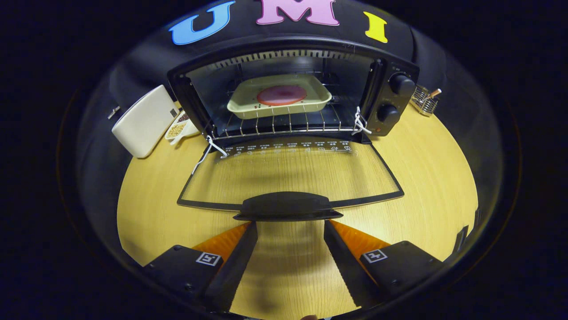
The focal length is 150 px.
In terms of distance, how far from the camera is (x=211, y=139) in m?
0.197

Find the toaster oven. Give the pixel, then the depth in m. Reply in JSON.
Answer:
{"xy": [293, 93], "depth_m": 0.203}

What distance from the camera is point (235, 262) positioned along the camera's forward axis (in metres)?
0.074

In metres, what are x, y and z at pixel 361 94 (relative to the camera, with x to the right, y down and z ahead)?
(0.109, -0.120, 0.171)

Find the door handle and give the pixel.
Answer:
(287,205)

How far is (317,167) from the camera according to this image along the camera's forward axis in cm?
22.4

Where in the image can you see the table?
[421,178]

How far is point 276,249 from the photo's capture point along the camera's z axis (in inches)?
6.30

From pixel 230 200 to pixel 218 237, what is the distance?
9.9cm

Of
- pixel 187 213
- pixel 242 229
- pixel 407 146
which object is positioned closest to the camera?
pixel 242 229

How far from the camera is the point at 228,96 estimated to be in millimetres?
263

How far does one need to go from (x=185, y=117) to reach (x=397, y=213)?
22.01 inches

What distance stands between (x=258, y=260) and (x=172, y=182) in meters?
0.237

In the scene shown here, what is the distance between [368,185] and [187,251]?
0.240 meters

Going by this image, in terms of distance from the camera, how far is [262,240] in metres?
0.168

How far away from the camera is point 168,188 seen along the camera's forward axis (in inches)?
8.66

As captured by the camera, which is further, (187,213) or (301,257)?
(187,213)

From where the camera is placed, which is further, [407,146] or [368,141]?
[407,146]

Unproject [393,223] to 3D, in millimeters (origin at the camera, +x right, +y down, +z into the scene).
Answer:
(158, 100, 159)

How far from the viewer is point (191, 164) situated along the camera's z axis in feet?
0.809
